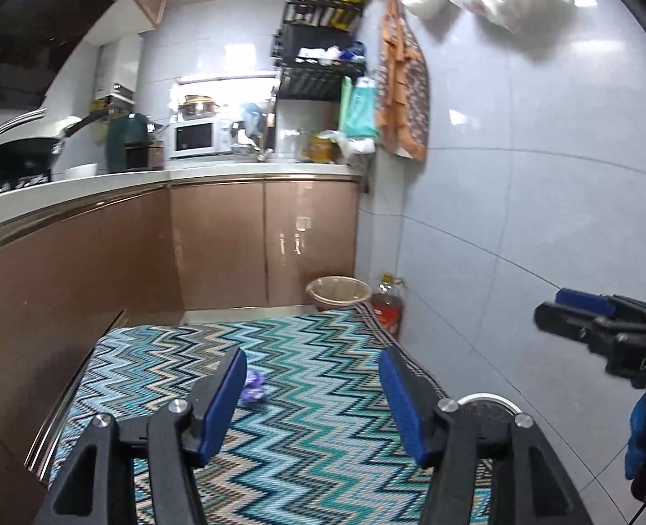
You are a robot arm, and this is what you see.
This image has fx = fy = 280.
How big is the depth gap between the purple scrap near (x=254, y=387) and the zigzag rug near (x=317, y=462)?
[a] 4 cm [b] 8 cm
[b] 8 cm

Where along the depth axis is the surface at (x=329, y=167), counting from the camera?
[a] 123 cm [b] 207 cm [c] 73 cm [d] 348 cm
[a] 123 cm

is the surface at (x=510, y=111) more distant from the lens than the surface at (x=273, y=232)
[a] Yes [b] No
[b] No

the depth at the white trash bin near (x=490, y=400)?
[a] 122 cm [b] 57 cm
[b] 57 cm

